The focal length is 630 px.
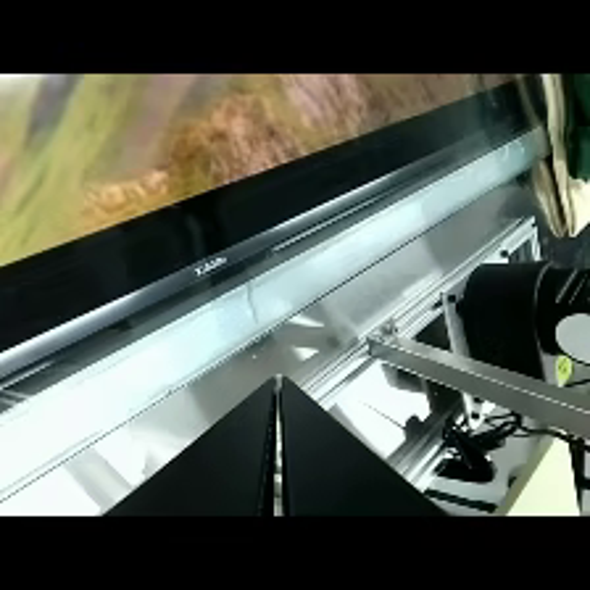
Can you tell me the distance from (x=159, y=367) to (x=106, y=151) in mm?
134

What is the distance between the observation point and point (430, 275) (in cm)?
61.7

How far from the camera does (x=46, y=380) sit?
0.341 m

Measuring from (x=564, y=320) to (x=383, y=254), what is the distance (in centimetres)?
17.7

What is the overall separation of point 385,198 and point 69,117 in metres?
0.311

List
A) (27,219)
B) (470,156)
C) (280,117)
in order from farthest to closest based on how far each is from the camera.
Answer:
(470,156) → (280,117) → (27,219)

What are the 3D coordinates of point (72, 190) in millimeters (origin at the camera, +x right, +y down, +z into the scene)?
(-117, -66, 365)

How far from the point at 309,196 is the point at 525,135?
416 mm

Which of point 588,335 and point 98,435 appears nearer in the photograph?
point 98,435

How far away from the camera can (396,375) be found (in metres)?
0.568

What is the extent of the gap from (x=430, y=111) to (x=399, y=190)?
0.346 ft

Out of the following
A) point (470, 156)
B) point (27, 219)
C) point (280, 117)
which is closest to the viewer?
point (27, 219)

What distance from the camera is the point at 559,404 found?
14.23 inches

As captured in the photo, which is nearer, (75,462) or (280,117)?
(75,462)

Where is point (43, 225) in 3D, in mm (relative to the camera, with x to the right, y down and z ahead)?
(-129, -45, 352)

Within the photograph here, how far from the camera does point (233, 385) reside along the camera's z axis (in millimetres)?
431

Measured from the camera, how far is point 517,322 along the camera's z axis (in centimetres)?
59.7

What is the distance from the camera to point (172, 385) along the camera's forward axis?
39.5cm

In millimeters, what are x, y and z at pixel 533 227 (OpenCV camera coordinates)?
(314, -94, 769)

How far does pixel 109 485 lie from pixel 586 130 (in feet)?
2.480

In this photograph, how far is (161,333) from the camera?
1.284 feet

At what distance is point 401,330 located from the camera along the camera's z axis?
1.820 feet
